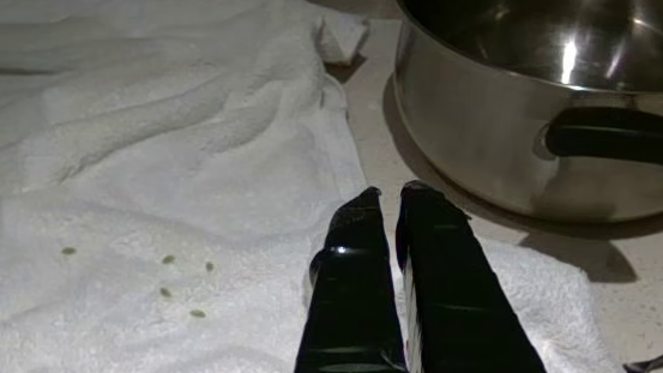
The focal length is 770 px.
**Question:** please estimate depth for point (625, 341)
**Answer:** around 42.4 cm

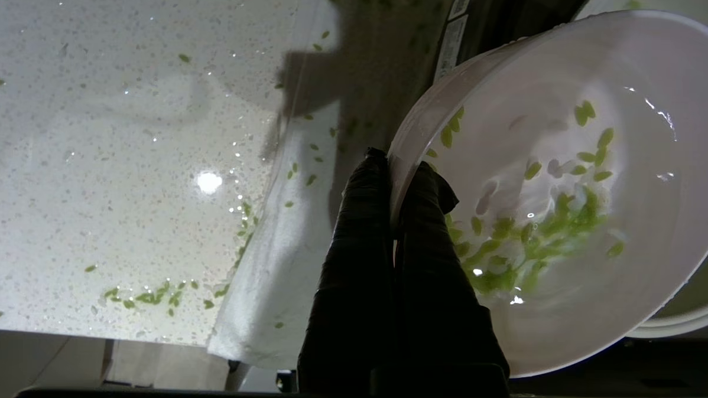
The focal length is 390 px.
**Question:** please estimate depth for point (577, 176)
**Answer:** around 15.6 cm

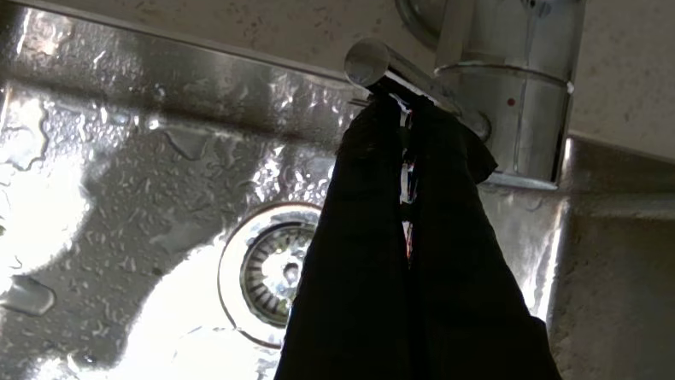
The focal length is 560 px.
**Question:** please estimate depth for the faucet lever seen at (371, 66)
**Answer:** around 12.4 cm

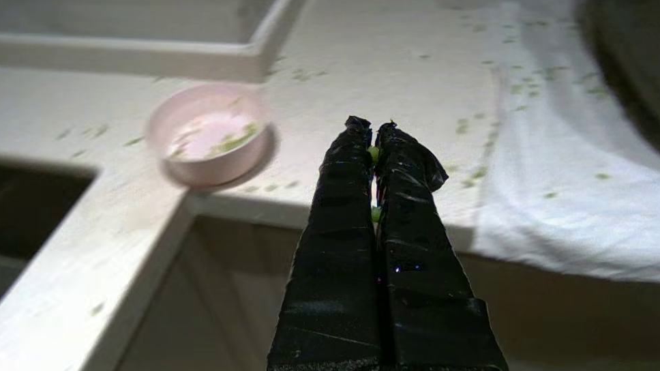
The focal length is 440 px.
**Question:** please estimate depth for point (61, 153)
**Answer:** around 47.8 cm

